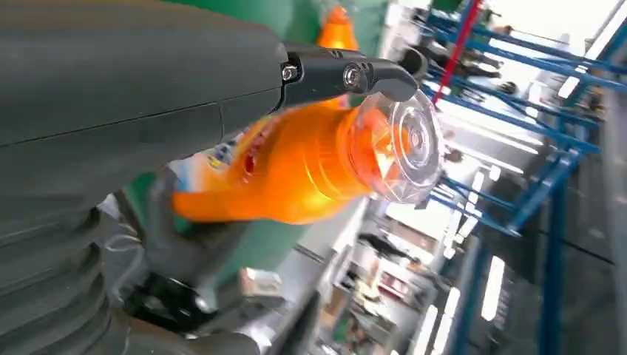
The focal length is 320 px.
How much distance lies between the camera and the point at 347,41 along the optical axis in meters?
0.547

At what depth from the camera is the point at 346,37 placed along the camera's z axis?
544mm

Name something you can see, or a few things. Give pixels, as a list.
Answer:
- clear cap [403, 145]
